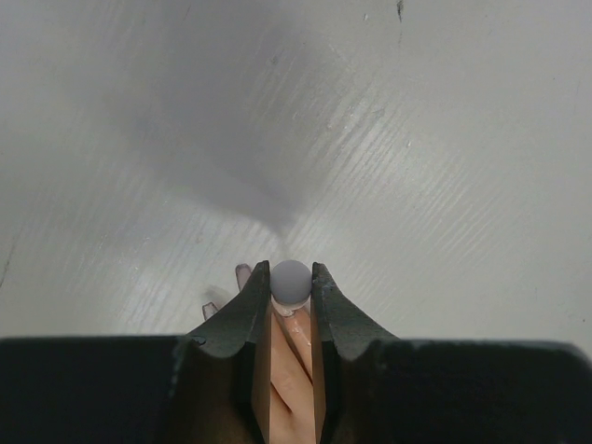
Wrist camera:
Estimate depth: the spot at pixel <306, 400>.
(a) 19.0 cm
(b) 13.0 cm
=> a
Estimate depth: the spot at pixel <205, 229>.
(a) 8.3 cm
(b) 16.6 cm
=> b
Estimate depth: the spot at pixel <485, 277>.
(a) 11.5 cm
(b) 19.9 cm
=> b
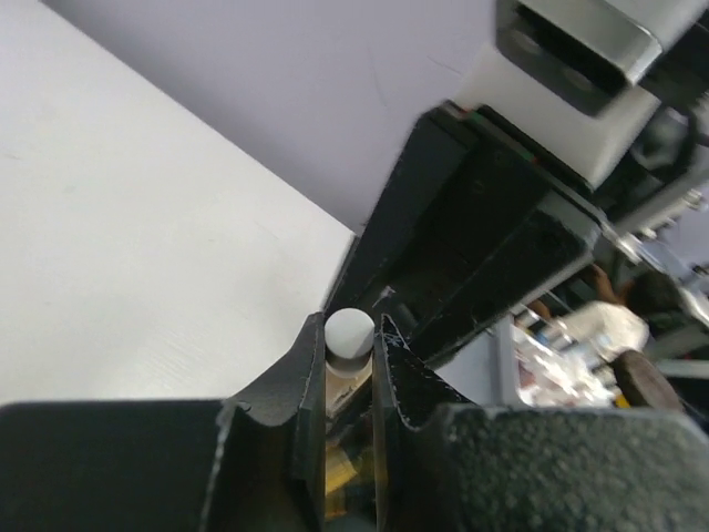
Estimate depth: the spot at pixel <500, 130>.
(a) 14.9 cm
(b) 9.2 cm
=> a
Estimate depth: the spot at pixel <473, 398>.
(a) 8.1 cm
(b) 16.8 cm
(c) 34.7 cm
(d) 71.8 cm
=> d
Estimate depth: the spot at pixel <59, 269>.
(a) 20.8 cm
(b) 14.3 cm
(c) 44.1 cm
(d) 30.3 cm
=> c
